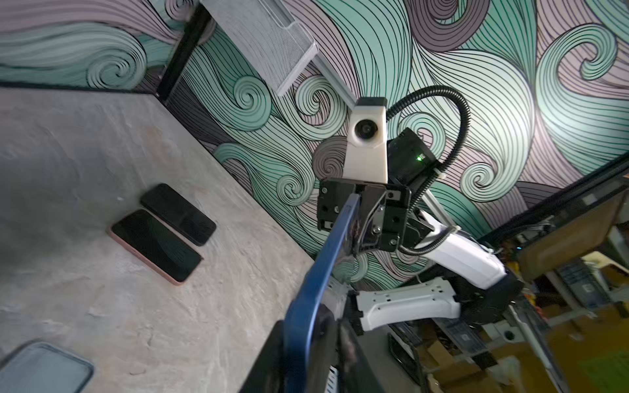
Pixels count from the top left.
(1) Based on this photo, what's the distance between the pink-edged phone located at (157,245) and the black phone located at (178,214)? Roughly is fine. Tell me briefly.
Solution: ~84mm
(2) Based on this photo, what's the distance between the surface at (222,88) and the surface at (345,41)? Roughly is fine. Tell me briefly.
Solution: ~388mm
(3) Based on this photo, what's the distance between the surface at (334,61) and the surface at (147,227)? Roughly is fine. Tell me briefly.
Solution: ~577mm
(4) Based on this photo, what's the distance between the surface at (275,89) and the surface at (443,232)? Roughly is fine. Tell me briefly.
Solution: ~494mm
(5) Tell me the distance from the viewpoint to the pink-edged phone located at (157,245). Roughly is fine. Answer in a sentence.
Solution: The pink-edged phone located at (157,245) sits about 399mm away.
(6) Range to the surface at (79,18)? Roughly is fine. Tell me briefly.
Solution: Maybe 432mm.
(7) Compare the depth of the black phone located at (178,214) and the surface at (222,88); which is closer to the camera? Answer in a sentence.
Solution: It looks like the black phone located at (178,214) is nearer.
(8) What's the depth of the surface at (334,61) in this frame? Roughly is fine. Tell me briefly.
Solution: 601mm.
